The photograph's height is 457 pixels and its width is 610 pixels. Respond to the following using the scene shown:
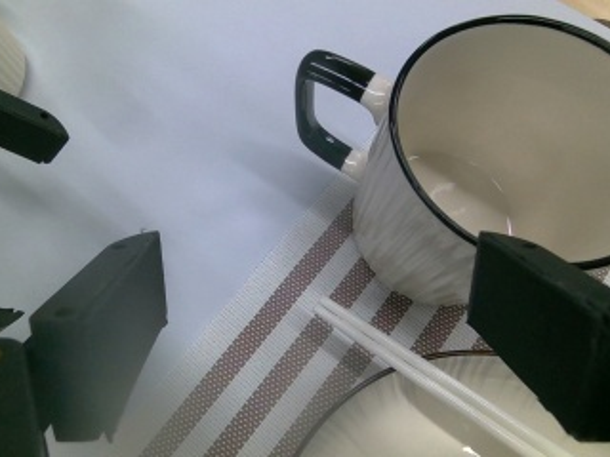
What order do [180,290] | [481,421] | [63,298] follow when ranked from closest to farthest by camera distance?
[63,298] → [481,421] → [180,290]

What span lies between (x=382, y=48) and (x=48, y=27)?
0.704 feet

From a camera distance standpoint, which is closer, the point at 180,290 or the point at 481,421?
the point at 481,421

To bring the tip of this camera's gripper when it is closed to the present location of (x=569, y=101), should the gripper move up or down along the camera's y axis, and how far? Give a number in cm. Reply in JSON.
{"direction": "up", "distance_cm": 5.4}

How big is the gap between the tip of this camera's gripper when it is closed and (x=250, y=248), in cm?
10.8

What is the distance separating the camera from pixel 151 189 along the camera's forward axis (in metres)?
0.225

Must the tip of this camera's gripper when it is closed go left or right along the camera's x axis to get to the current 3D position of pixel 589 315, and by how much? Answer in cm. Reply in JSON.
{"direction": "right", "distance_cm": 4.2}

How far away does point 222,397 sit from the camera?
19.3 centimetres

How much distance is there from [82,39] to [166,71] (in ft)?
0.204

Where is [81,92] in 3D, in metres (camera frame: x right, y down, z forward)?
(-0.136, -0.083, 0.243)

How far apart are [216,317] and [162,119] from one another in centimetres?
12.1

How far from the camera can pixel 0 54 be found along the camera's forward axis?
0.221 m

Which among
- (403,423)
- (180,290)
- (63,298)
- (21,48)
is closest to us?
(63,298)

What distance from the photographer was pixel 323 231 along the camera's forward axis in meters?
0.220

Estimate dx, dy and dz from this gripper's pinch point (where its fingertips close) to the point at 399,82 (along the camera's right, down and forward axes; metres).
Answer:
(0.028, -0.053, 0.022)

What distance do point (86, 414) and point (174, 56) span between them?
239mm

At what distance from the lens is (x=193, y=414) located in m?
0.191

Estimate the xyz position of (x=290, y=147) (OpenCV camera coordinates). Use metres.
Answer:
(-0.009, -0.046, 0.236)

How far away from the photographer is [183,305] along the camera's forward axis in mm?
206

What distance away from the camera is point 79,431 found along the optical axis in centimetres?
6.4

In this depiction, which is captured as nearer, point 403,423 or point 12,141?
point 12,141

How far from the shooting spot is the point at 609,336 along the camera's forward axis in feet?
0.213

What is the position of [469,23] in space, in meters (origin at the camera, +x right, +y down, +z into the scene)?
(0.055, -0.069, 0.142)

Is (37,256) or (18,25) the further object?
(18,25)

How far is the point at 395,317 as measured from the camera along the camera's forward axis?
20.8cm

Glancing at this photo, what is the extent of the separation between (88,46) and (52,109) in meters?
0.049

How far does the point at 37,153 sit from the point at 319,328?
15.0 centimetres
